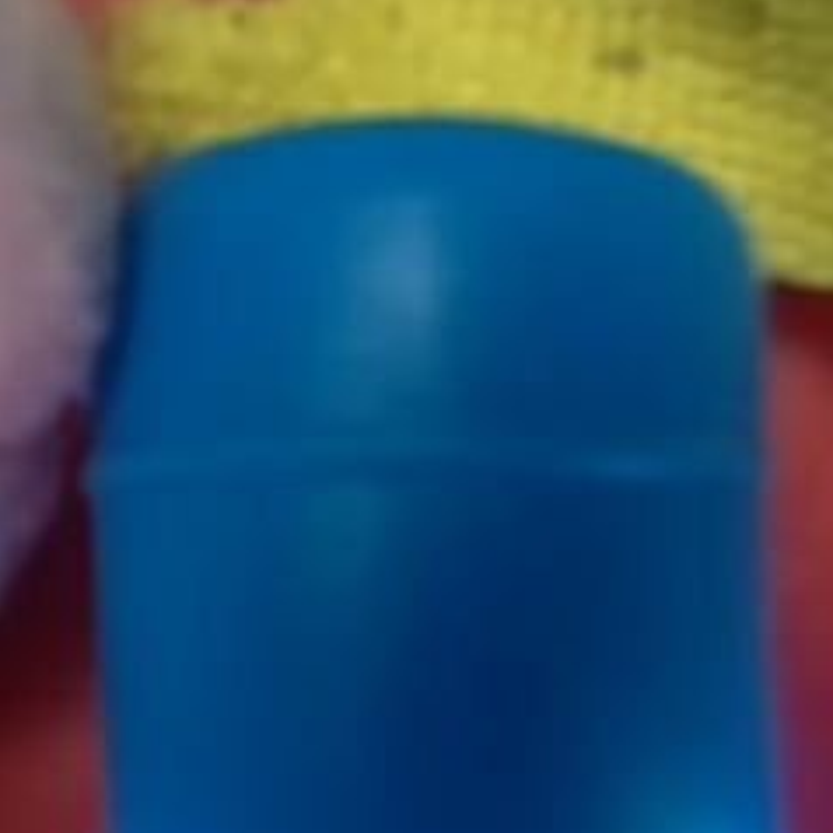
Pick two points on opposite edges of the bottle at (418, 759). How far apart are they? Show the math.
Physical size ≈ 2.8 cm
Edges: (109, 771), (770, 747)
Apparent size = sqrt((770 - 109)^2 + (771 - 747)^2) = 661 px
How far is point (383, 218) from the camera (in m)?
0.044
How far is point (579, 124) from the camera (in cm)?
5.9
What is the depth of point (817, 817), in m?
0.075
